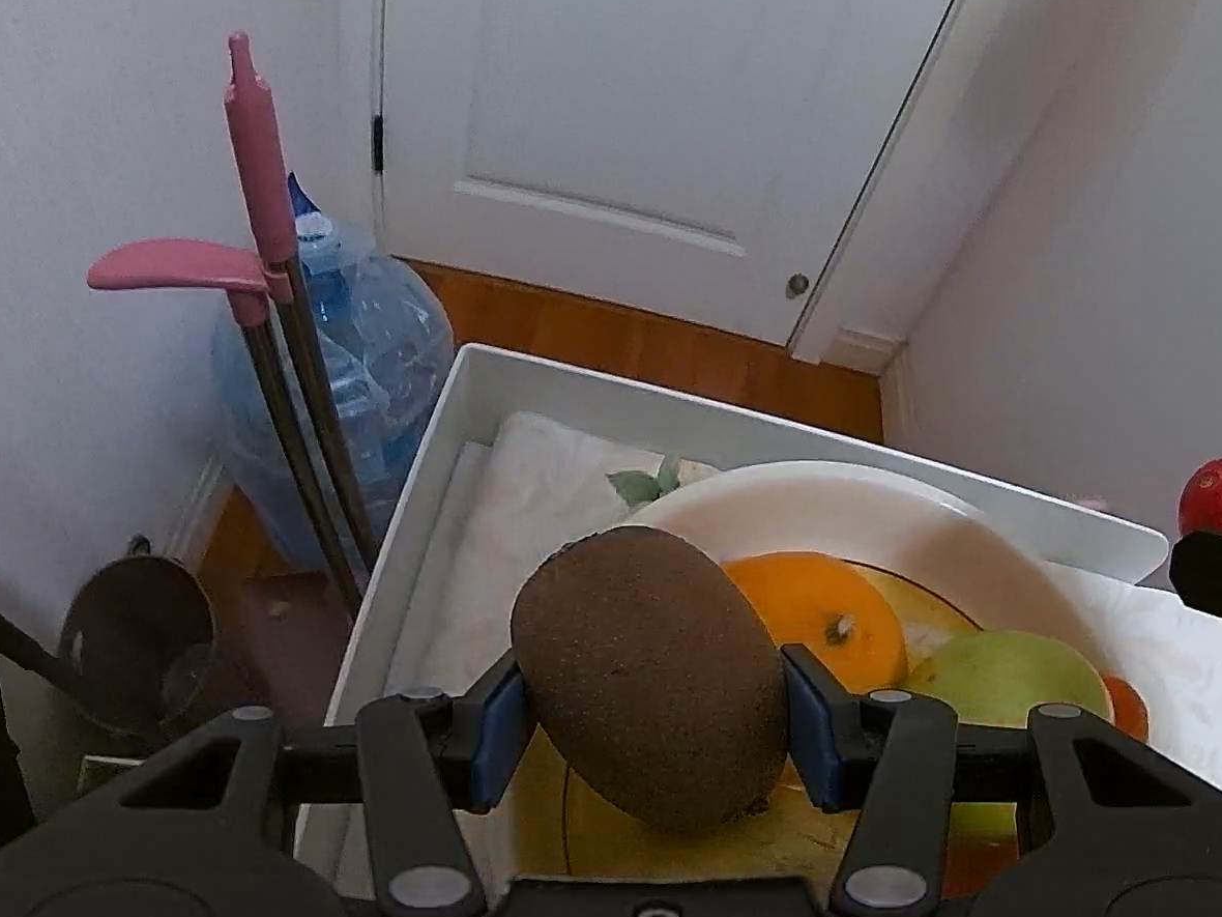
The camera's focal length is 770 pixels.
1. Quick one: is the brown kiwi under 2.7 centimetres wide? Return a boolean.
false
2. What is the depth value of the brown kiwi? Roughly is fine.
13 centimetres
